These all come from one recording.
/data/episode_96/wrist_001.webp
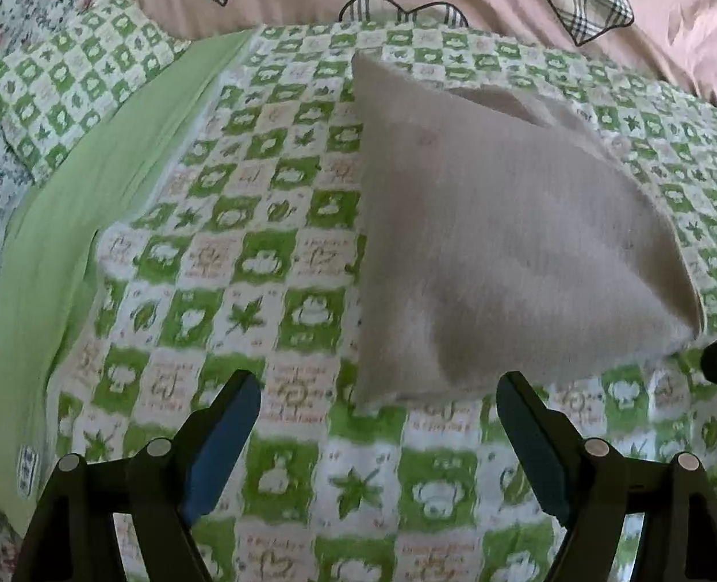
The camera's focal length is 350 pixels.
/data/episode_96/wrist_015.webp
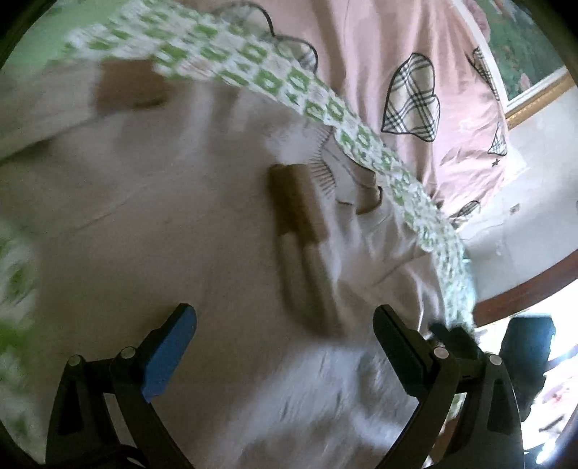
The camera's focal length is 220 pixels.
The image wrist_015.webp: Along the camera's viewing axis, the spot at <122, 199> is 0.11 meters out.
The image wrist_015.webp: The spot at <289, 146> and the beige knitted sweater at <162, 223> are 0.16 meters apart.
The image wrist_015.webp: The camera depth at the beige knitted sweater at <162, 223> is 0.12 meters.
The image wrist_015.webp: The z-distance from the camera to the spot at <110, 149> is 0.11 meters.
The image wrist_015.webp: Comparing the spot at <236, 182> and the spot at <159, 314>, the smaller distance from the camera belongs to the spot at <159, 314>.
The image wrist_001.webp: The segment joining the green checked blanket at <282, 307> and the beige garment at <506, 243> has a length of 0.14 meters.
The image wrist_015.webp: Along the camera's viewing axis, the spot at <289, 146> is 0.23 meters out.
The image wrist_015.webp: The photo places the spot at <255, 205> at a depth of 0.18 meters.
